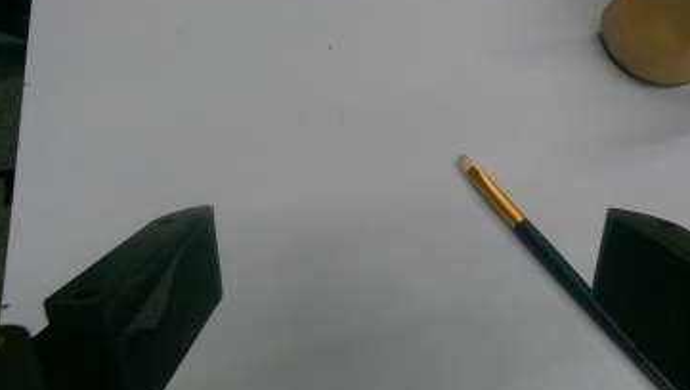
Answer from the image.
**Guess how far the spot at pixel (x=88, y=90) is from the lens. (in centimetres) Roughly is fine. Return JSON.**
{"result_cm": 23}

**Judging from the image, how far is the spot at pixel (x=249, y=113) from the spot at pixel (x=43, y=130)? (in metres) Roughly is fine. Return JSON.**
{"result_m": 0.10}

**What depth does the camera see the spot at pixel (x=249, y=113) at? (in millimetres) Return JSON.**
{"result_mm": 224}

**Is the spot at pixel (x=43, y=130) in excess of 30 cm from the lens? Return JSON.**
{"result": false}

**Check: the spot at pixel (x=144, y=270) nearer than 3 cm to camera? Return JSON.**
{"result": false}

